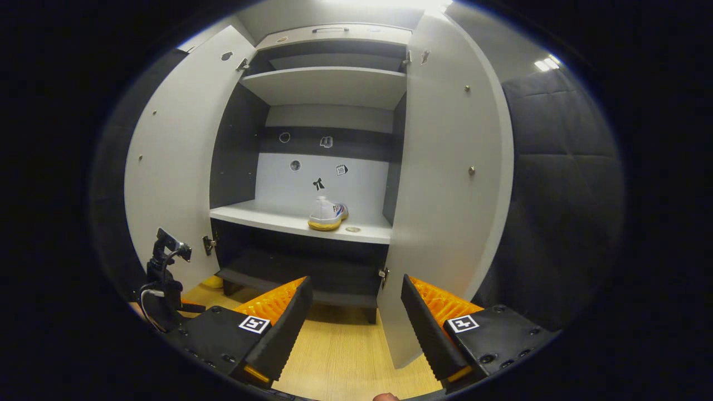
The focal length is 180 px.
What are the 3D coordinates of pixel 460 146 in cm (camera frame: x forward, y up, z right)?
(14.9, 6.7, 10.3)

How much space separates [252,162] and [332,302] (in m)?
0.59

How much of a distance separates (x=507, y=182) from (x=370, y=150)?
55.4 cm

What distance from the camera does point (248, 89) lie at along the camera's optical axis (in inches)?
15.21

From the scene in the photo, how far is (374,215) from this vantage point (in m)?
0.60

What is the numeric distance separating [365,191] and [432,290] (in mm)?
535

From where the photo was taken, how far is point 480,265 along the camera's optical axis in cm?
10.6

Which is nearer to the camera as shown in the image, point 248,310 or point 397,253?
point 248,310

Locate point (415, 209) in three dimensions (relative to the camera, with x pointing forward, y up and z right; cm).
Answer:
(25.8, -0.7, 8.5)

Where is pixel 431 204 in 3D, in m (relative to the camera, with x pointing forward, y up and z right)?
(0.208, 0.000, 0.091)

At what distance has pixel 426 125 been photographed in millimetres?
231

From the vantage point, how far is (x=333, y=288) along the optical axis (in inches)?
17.06

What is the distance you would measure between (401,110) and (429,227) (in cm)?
42.2

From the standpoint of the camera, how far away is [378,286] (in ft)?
1.50

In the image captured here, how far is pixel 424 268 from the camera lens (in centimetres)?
19.9

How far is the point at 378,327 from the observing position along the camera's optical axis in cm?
40.6

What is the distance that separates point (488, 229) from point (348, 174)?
546mm

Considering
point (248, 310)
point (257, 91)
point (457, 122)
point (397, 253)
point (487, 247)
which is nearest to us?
point (248, 310)

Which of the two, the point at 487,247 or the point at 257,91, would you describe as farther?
the point at 257,91

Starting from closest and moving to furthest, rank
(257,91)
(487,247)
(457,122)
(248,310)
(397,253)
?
(248,310) → (487,247) → (457,122) → (397,253) → (257,91)

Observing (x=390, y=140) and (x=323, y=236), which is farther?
(x=390, y=140)

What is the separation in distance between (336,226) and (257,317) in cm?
30.1

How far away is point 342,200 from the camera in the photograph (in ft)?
2.07
